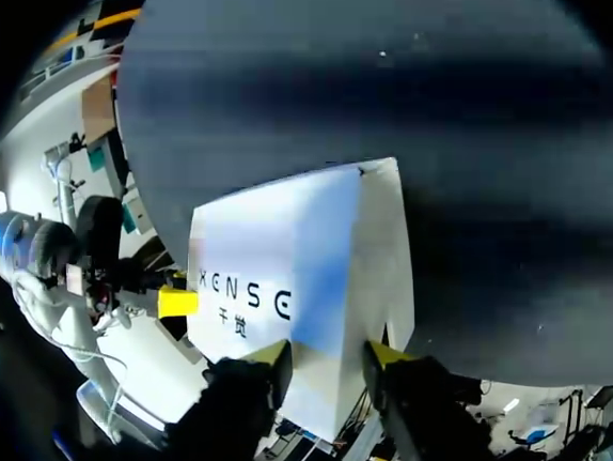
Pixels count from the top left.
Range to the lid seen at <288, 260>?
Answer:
Estimated at 11.4 centimetres.
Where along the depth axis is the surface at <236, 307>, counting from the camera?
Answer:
Roughly 14.2 centimetres from the viewpoint.
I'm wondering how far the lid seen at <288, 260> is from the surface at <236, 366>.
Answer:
I'd say 5.8 centimetres.
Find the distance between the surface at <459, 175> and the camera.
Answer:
It's about 9.6 centimetres away.
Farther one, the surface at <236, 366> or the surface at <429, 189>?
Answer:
The surface at <429, 189> is the more distant one.
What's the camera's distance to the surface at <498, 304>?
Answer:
10.5 centimetres.
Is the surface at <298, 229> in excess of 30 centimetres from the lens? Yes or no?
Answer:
no
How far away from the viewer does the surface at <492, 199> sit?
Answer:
Roughly 8.8 centimetres.
